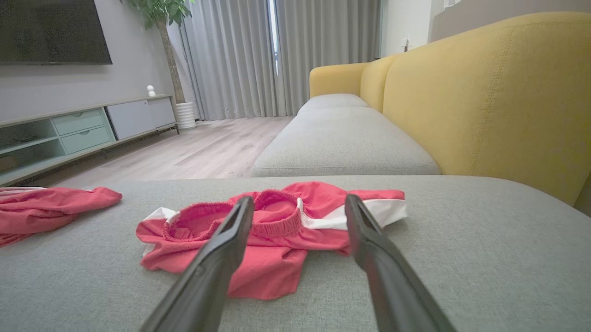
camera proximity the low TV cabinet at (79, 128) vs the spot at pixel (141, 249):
The spot at pixel (141, 249).
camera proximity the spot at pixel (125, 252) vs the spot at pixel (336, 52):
The spot at pixel (125, 252).
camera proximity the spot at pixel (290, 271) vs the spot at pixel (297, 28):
The spot at pixel (290, 271).
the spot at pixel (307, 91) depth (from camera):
3.54 meters.
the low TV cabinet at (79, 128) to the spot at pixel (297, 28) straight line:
2.89 meters.
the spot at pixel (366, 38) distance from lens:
3.14 meters.
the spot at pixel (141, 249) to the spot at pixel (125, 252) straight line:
0.02 meters.
